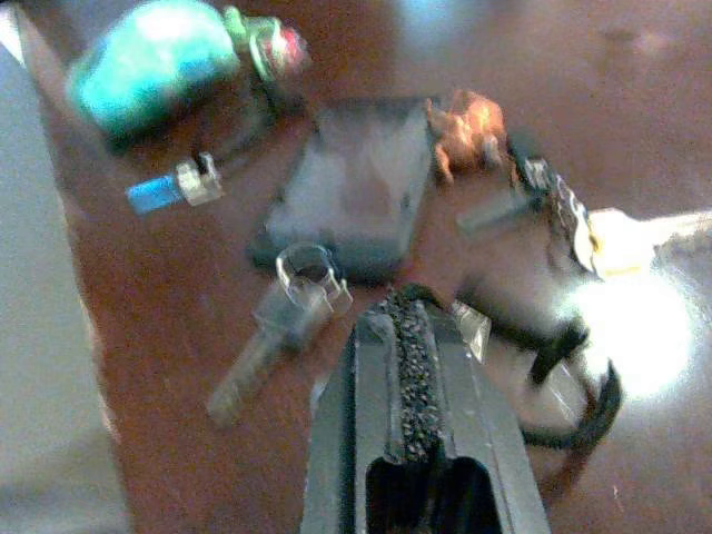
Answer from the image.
camera to the point at (142,313) longer than camera to the point at (419,482)? yes
camera to the point at (258,396) longer than camera to the point at (305,208)? no
camera to the point at (213,244) longer than camera to the point at (181,340)? yes
What distance separates the point at (86,101) from the point at (213,244)? 4.8 inches
Give the depth of the point at (86,101) relative to the camera. 9.3 inches
